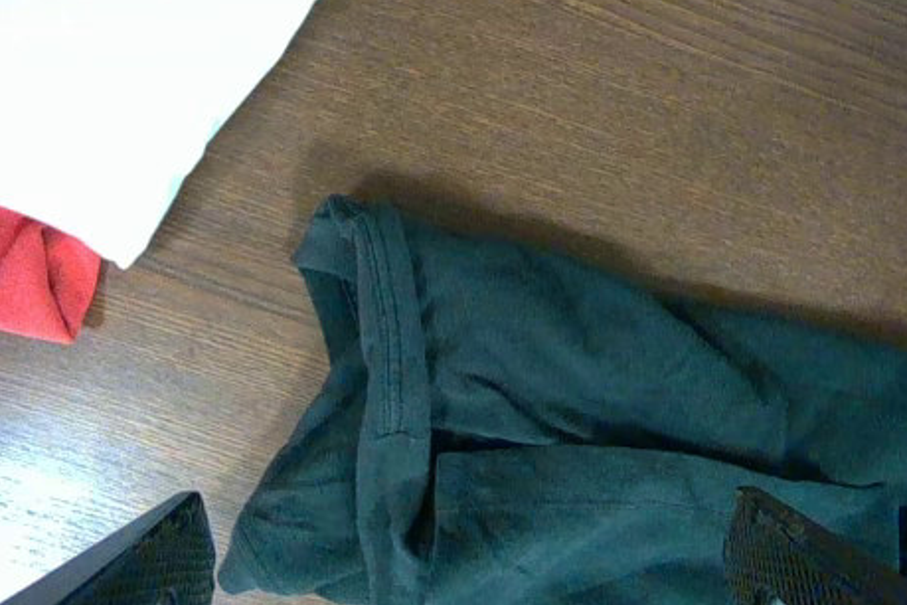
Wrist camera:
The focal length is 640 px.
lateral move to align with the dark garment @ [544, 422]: Right 3.0 centimeters.
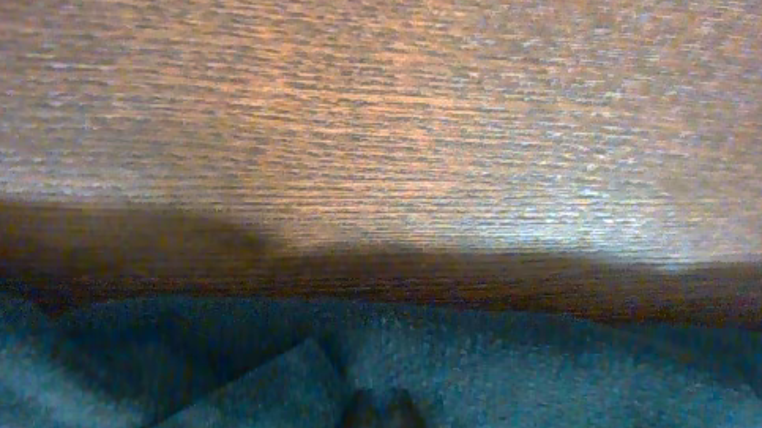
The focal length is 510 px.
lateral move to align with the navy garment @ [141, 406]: Left 4.6 centimeters.
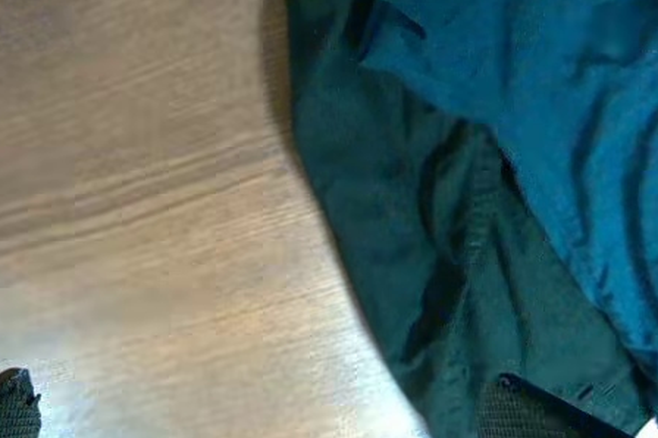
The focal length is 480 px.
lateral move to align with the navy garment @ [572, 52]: Right 13.0 centimeters.
